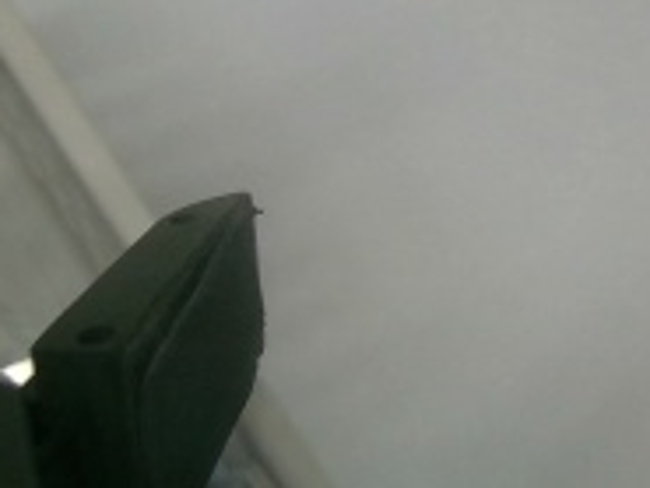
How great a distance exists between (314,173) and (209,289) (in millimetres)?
140

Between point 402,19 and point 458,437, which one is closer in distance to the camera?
point 458,437

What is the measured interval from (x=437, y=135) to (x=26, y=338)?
0.404 feet

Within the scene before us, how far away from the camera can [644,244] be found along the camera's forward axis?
0.23m

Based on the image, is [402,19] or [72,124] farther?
[402,19]

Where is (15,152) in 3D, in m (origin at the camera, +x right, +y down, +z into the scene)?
(-0.077, -0.024, 0.206)

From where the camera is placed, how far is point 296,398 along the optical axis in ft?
0.66

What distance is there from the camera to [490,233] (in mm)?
224

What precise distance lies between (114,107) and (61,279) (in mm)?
50

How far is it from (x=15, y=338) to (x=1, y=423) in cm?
13.6

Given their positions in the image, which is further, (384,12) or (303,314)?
(384,12)

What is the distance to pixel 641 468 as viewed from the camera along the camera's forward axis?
0.21 m

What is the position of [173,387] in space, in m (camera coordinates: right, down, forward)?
(-0.014, 0.013, 0.076)

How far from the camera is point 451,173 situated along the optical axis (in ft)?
0.75

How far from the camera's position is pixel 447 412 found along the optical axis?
0.21 m

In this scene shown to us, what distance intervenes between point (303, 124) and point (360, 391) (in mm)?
78

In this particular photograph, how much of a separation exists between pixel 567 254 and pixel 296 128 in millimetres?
90

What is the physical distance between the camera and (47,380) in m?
0.07

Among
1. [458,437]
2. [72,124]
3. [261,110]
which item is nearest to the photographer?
[72,124]

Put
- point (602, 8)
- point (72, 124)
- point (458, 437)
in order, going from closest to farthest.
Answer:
point (72, 124)
point (458, 437)
point (602, 8)

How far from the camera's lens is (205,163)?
0.713ft

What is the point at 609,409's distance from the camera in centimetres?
21.3

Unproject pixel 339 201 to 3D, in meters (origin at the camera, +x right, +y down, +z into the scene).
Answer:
(0.005, -0.012, 0.220)
